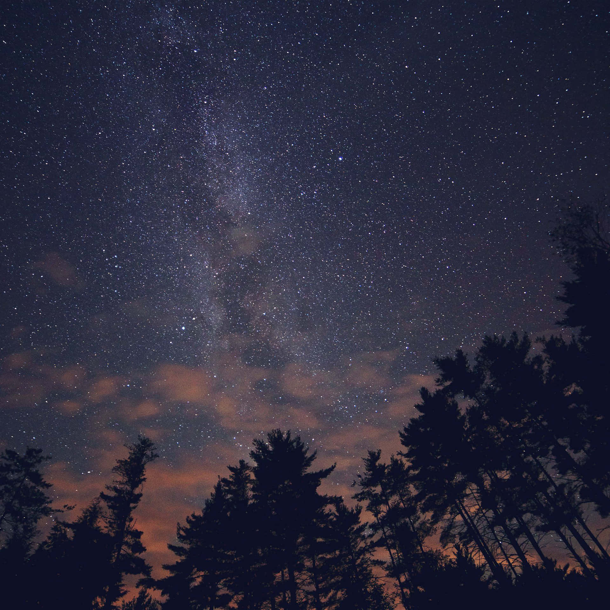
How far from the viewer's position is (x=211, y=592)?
64.0ft

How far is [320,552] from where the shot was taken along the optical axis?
1828cm

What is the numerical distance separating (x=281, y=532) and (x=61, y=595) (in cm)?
943

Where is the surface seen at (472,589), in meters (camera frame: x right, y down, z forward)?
(4.91, 8.33, 8.48)

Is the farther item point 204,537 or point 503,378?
point 204,537

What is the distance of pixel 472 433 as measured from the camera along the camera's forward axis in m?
17.1

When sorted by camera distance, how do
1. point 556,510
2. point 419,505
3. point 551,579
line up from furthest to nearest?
point 419,505, point 556,510, point 551,579

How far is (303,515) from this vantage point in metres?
16.3

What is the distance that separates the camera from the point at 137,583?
805 inches

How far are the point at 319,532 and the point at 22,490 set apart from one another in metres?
24.0

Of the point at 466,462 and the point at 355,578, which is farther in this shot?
the point at 355,578

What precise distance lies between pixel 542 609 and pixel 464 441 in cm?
1000

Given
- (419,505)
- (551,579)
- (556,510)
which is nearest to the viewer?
(551,579)

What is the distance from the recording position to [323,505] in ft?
59.2

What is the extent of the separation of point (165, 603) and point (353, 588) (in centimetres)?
1288

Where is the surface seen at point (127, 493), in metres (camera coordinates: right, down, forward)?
(-12.93, 13.79, 21.17)

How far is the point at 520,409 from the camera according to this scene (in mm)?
16656

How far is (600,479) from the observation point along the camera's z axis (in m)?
13.9

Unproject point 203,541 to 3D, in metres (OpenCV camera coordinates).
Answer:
(-7.55, 17.55, 21.48)

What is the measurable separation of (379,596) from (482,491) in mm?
11887

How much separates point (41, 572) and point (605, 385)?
84.2 feet

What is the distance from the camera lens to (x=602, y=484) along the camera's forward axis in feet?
45.9
